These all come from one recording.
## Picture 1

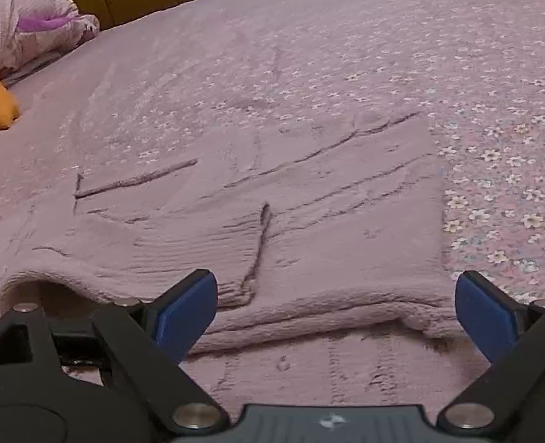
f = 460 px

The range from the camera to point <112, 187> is 397 millimeters.
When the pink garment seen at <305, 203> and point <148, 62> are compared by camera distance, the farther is point <148, 62>.
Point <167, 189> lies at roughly 361 millimeters from the camera.
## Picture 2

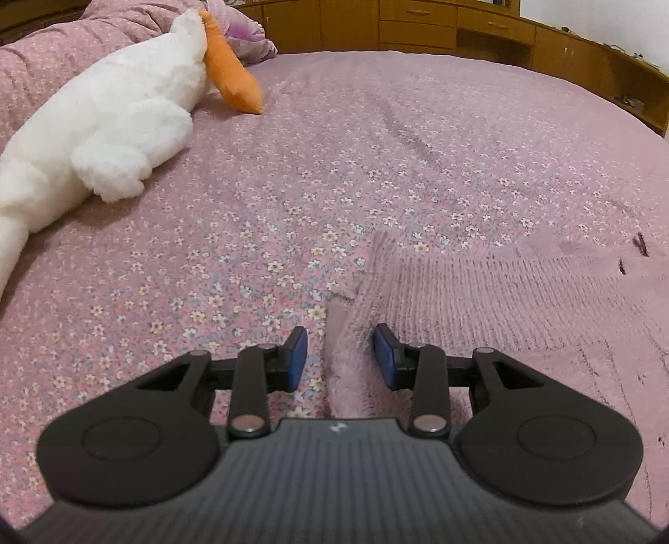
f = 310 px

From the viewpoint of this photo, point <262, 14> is 1591 millimeters away.
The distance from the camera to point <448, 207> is 267 millimeters.
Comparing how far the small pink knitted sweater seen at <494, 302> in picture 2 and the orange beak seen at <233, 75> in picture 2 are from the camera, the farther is the orange beak.
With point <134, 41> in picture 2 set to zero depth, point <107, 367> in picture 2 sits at -316 millimeters.
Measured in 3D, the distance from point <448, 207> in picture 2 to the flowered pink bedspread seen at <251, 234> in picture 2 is 176 millimeters.
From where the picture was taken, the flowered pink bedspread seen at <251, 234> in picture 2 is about 253 millimeters away.
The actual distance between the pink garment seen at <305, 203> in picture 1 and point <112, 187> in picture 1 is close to 206 millimeters.
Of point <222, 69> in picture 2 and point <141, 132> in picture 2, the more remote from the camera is point <222, 69> in picture 2.
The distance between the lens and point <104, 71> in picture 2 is 285 millimeters.
